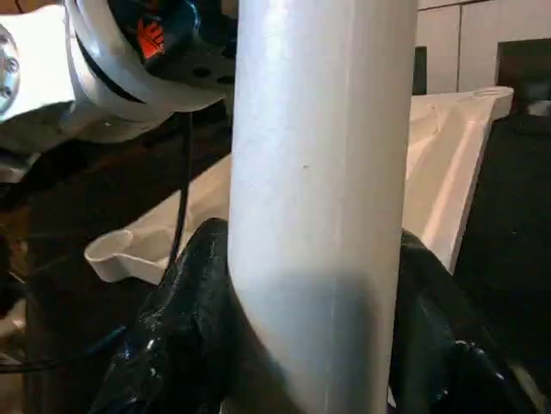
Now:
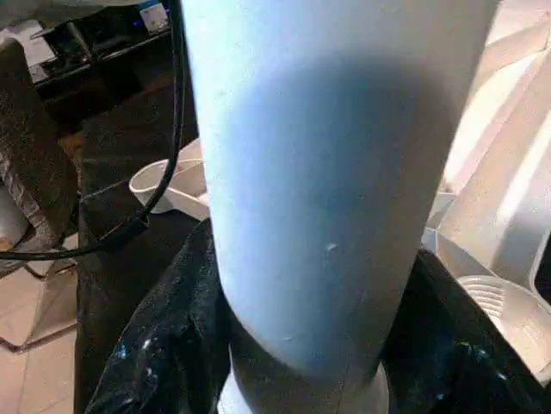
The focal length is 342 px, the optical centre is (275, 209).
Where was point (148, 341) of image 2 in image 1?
on the gripper
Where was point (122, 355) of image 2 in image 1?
on the gripper
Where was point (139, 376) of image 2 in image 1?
on the gripper
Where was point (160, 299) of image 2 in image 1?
on the gripper
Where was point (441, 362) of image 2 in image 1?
on the gripper
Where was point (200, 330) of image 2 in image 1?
on the gripper
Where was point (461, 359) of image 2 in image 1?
on the gripper
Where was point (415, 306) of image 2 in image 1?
on the gripper
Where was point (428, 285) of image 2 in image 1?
on the gripper
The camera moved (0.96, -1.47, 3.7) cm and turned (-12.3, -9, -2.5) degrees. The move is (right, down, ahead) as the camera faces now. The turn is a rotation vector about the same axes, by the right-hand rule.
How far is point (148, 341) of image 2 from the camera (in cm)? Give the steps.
Same point in image 1: it moves with the camera, so can't triangulate
Estimated depth ≈ 5.7 cm
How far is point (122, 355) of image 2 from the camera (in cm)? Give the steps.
Same point in image 1: it moves with the camera, so can't triangulate
Estimated depth ≈ 5.6 cm
